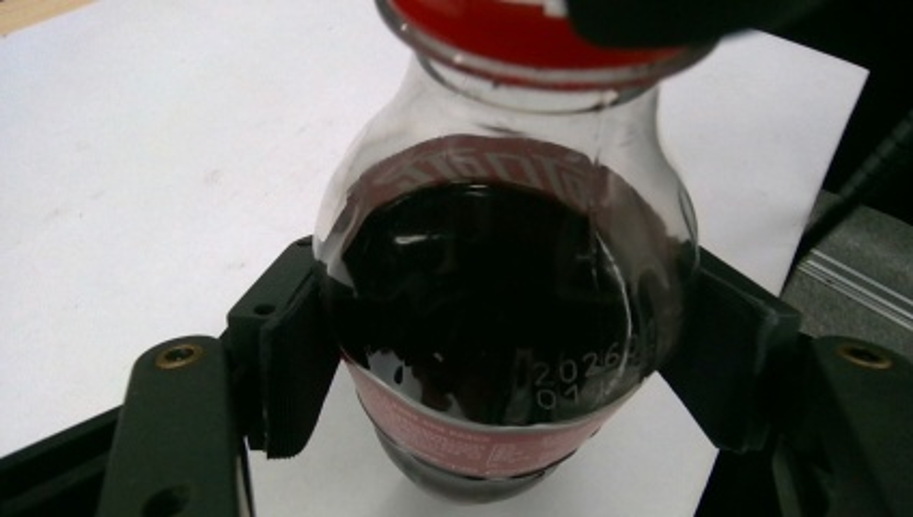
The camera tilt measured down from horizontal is 55 deg.
